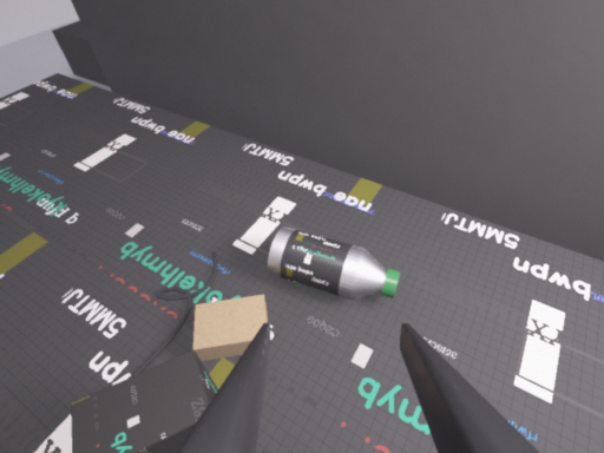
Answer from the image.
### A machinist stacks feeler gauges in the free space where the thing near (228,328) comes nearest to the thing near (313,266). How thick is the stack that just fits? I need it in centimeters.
3.0

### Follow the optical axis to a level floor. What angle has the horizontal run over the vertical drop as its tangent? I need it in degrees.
43

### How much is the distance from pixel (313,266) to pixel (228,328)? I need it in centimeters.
10.8

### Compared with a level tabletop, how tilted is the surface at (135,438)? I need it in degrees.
0

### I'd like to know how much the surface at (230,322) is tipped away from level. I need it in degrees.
0

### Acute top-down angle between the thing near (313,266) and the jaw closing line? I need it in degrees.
21

